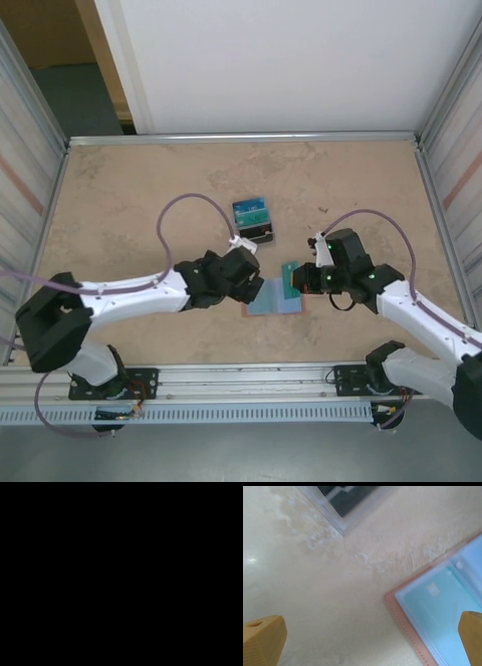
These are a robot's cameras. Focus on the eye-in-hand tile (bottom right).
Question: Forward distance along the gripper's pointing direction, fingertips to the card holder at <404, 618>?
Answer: 0.055 m

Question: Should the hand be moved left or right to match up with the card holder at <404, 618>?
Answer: right

